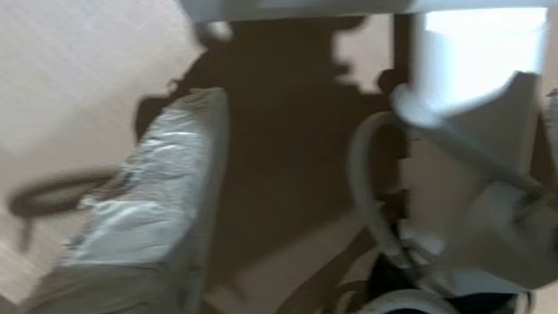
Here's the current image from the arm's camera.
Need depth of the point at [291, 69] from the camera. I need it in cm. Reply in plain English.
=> 17.5cm, roughly.
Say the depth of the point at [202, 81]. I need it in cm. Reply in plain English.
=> Somewhere near 17.8cm.
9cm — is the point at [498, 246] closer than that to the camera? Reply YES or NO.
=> NO.
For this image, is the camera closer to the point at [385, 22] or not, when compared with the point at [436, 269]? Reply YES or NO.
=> NO.
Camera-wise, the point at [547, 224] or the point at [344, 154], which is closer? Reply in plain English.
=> Going with the point at [547, 224].
